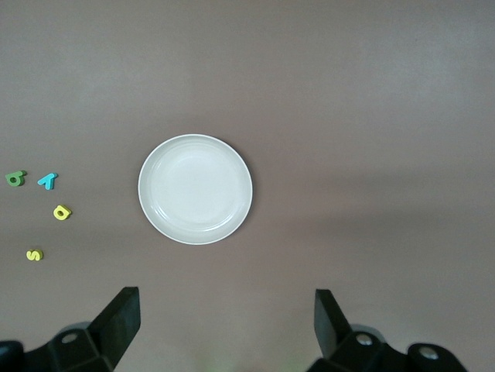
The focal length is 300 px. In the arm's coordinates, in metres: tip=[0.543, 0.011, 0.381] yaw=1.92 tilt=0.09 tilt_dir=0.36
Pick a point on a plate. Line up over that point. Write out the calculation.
Plate: pixel (195, 185)
Where the gripper would land: (240, 177)
Error right in the image ≈ -0.083 m
Error up in the image ≈ -0.014 m
Image right, in the arm's axes = (cos(yaw), sin(yaw)) = (cos(1.92), sin(1.92)) = (-0.342, 0.940)
Image up, in the arm's axes = (-sin(yaw), cos(yaw)) = (-0.940, -0.342)
Move = error right × image right + error up × image up = -0.083 × (-0.342, 0.940) + (-0.014) × (-0.940, -0.342) = (0.042, -0.073) m
New position = tip + move = (0.543, 0.011) + (0.042, -0.073) = (0.585, -0.062) m
Length of the move = √(0.042² + (-0.073)²) = 0.084 m
Already lined up (within 0.02 m)? 0.084 ≥ 0.02, so no
